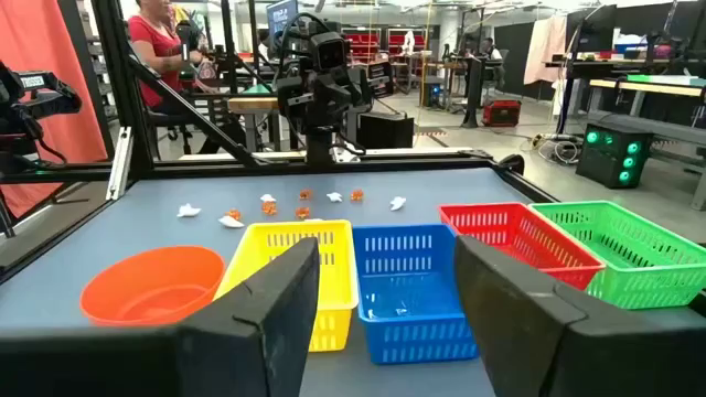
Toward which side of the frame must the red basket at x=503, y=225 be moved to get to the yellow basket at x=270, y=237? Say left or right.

left

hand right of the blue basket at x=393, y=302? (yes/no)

no

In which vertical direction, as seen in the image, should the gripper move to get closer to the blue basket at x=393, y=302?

down

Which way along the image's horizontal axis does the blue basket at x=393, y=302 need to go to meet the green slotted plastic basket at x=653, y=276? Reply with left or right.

right

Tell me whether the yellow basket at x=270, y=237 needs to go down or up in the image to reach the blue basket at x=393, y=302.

down

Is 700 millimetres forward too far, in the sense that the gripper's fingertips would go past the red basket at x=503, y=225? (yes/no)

yes

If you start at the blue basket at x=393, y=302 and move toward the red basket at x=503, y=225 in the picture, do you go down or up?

up

